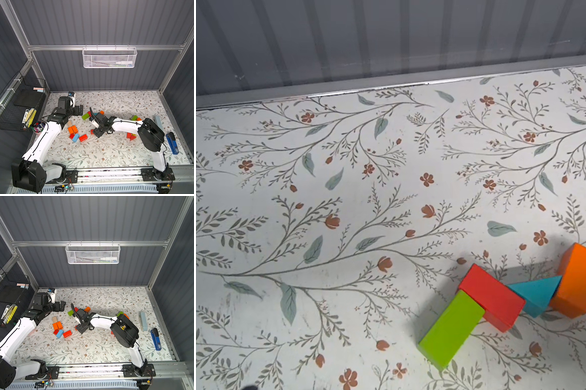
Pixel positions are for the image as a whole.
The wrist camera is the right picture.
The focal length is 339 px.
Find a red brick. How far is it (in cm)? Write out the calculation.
Pixel: (491, 294)
Opposite edges: (463, 279), (516, 318)
Size in pixels = sqrt((516 - 463)**2 + (318 - 279)**2) = 66 px
True size ~ 5.7 cm
Distance = focal length * true size / size in pixels = 339 * 5.7 / 66 = 29.3 cm
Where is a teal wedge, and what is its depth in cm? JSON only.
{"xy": [534, 291], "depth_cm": 31.6}
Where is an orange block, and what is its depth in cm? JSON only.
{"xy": [577, 279], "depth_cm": 32.4}
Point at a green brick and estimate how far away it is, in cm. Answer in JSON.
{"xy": [451, 329], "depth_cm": 29.7}
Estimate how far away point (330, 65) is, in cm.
47.3
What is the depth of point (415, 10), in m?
0.429
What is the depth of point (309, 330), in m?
0.319
